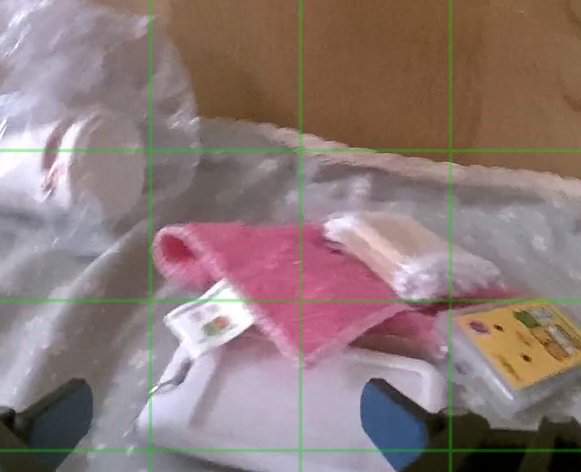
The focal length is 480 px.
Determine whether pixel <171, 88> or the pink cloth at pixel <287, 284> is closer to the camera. the pink cloth at pixel <287, 284>
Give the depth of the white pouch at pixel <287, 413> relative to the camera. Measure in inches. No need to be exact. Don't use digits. six inches
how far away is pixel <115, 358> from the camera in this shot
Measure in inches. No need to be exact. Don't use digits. seven inches
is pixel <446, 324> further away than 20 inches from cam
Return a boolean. false
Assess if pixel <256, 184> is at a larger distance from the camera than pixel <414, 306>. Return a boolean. true
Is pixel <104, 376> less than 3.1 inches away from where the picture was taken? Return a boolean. false
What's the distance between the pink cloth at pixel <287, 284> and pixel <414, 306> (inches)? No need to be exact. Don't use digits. two inches
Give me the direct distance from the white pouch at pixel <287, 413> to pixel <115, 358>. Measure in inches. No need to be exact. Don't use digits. three inches
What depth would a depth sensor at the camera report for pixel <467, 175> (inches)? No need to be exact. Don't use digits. twelve inches
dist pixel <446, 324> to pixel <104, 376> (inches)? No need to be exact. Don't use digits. five inches
